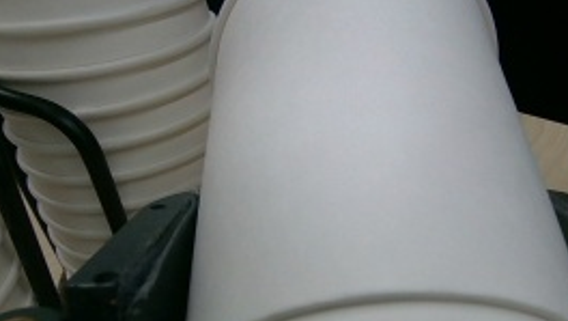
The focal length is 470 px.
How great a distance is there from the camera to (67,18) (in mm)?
146

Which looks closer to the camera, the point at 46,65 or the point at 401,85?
the point at 401,85

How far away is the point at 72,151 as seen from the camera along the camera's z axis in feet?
0.54

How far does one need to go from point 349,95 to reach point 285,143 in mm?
13

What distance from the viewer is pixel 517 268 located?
0.187ft

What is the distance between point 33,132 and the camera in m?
0.17

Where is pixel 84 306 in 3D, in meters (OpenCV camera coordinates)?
(-0.028, 0.021, 0.067)

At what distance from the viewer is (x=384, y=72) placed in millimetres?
76

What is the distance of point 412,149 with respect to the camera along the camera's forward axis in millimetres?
66

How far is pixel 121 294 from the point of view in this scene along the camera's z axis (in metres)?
0.07

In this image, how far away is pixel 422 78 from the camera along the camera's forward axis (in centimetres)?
7.6

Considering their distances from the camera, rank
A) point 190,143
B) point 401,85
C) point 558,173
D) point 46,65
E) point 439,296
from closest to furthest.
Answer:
point 439,296, point 401,85, point 46,65, point 190,143, point 558,173

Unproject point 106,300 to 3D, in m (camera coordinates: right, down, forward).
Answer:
(-0.024, 0.019, 0.066)

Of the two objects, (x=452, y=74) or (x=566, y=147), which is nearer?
(x=452, y=74)

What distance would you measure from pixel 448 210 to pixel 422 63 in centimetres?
2.9

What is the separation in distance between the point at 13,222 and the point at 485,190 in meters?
0.14

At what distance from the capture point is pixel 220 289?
0.07 meters

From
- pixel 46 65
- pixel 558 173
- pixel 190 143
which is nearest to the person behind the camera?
pixel 46 65

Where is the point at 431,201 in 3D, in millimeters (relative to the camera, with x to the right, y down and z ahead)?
(20, 5, 61)

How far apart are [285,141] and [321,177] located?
0.42 inches

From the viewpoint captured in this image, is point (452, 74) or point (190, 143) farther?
point (190, 143)

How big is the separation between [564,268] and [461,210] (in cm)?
1.8
